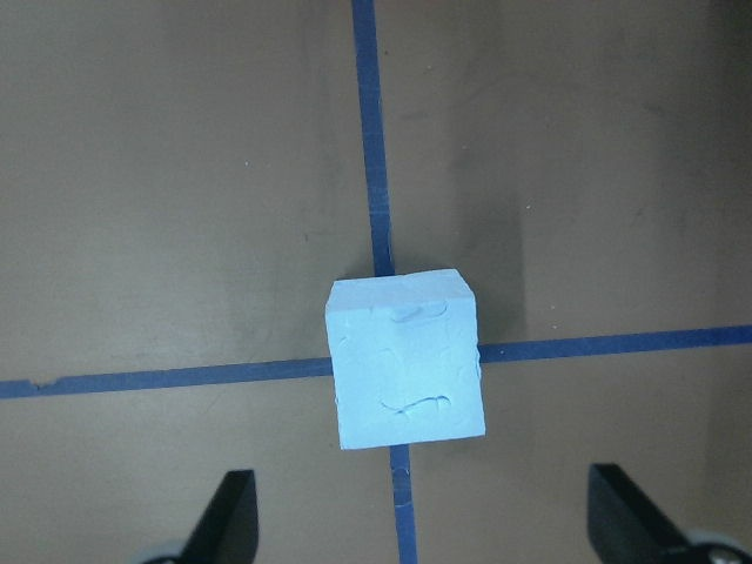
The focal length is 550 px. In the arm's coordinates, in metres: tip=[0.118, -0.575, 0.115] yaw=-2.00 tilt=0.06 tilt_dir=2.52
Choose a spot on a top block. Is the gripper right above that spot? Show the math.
Top block: pixel (401, 331)
Where the gripper would land: (409, 400)
Offset right in the picture ≈ -0.003 m
Offset up in the picture ≈ 0.029 m
Picture right, in the arm's axes = (cos(yaw), sin(yaw)) = (cos(-2.00), sin(-2.00)) = (-0.416, -0.909)
Picture up, in the arm's axes = (-sin(yaw), cos(yaw)) = (0.909, -0.416)
Move = offset right × picture right + offset up × picture up = -0.003 × (-0.416, -0.909) + 0.029 × (0.909, -0.416) = (0.028, -0.009) m
Target = tip + move = (0.118, -0.575) + (0.028, -0.009) = (0.146, -0.584) m
Length of the move = √(0.028² + (-0.009)²) = 0.029 m
Lined up (within 0.02 m)? 0.029 ≥ 0.02, so no
